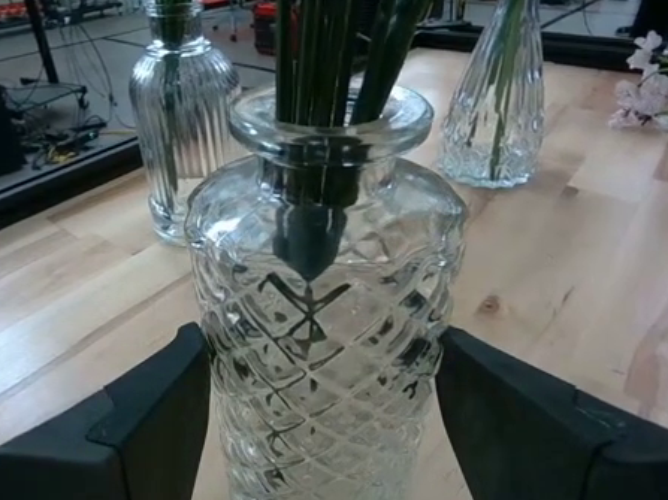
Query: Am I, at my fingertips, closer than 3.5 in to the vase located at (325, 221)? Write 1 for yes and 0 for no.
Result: 1
